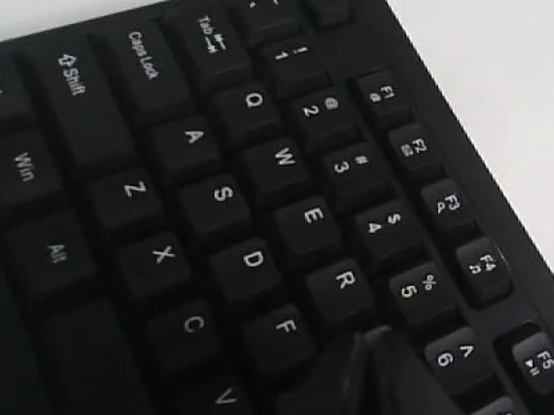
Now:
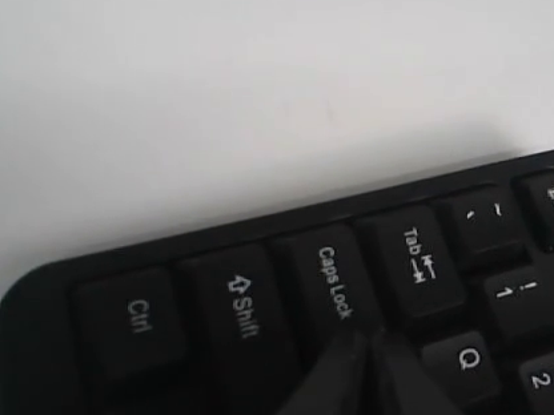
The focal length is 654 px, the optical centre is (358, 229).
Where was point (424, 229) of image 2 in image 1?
[215, 17]
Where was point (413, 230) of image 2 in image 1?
[206, 17]
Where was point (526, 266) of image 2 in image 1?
[299, 36]
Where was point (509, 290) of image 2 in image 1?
[285, 54]
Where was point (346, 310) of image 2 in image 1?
[153, 72]
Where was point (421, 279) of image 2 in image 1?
[214, 50]
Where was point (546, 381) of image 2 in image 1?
[315, 110]
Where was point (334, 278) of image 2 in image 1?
[143, 52]
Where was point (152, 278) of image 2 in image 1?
[0, 63]
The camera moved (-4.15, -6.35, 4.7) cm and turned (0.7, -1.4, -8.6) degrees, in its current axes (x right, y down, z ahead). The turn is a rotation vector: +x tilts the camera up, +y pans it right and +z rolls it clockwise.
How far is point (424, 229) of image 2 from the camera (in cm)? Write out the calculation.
Match in image 1: (215, 17)
Lens distortion: small
Without the rotation = (215, 17) rotated by (-0.7, 1.4, 8.6) degrees = (264, 9)
Parallax in y = 9 - 229 = -220 px
Pixels from centre = 9 - 229 = -220 px
Depth = (focal length * move down - pixels from centre * move ahead) / parallax = (654 * (-6.35) - (-220) * 4.7) / (-220) = (-4152.9 - (-1034)) / (-220) = -3118.9 / (-220) = 14.2 cm
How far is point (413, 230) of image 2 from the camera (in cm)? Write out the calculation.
Match in image 1: (206, 17)
Lens distortion: small
Without the rotation = (206, 17) rotated by (-0.7, 1.4, 8.6) degrees = (256, 8)
Parallax in y = 8 - 230 = -222 px
Pixels from centre = 8 - 229 = -221 px
Depth = (focal length * move down - pixels from centre * move ahead) / parallax = (654 * (-6.35) - (-221) * 4.7) / (-222) = (-4152.9 - (-1038.7)) / (-222) = -3114.2 / (-222) = 14.0 cm
